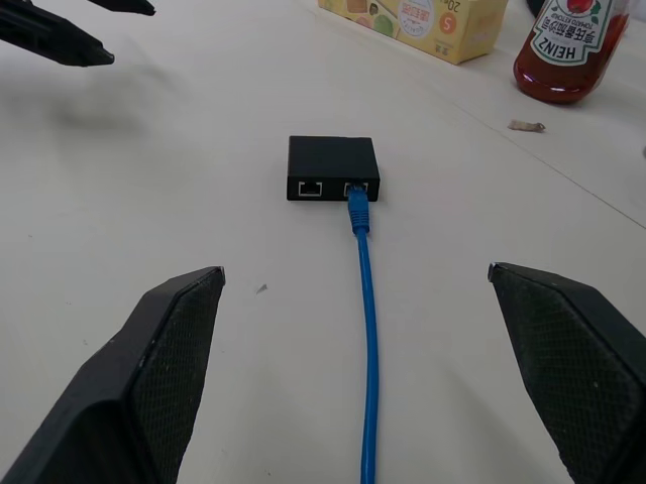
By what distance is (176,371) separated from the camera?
0.070m

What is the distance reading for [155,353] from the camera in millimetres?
63

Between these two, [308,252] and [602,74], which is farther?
[602,74]

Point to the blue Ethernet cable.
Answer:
(370, 325)

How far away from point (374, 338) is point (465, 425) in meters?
0.048

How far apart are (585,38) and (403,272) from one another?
0.853ft

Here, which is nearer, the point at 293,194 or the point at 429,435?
the point at 429,435

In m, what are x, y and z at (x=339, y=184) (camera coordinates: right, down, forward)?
(0.012, -0.034, 0.233)

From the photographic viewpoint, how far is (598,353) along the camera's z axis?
6.3 centimetres

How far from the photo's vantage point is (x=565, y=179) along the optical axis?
0.271 metres

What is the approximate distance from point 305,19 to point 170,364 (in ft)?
1.621

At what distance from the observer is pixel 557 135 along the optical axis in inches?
12.23

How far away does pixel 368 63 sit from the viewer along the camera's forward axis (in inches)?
15.39

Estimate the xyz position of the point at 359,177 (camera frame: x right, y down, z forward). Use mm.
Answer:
(24, -37, 231)

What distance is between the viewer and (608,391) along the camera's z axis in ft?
0.199

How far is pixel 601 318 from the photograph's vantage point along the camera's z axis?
68mm

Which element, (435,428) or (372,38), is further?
(372,38)

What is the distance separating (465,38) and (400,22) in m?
0.073
